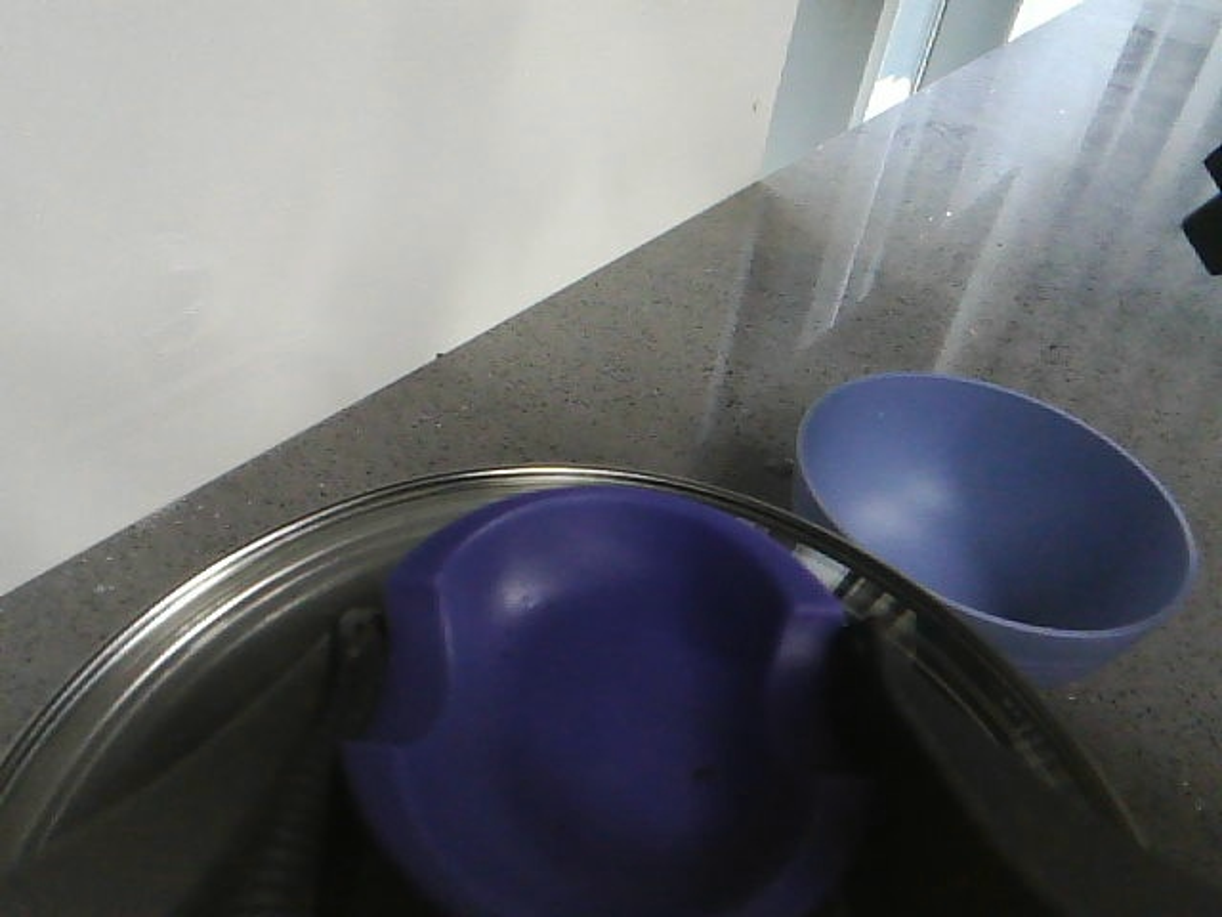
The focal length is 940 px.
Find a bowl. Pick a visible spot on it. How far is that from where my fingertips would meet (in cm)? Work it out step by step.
Where the fingertips would meet: at (608, 688), depth ≈ 11.6 cm
Bowl: at (600, 736), depth ≈ 11.0 cm
Ahead = object depth − fingertip depth = 11.0 − 11.6 = -0.6 cm
Right of the fingertips ≈ -0.1 cm
Down from the fingertips ≈ 0.4 cm
Distance = √(ahead² + right² + down²) = √((-0.6)² + (-0.1)² + 0.4²) = 0.7 cm
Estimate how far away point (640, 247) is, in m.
0.603
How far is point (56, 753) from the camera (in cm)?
15.3
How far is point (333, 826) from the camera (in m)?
0.097
